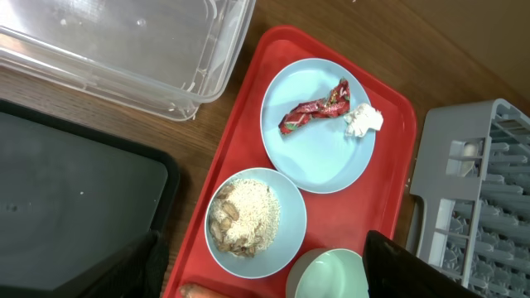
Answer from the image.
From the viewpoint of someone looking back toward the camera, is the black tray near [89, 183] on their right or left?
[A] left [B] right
B

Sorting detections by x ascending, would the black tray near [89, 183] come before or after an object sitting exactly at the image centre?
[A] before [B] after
A

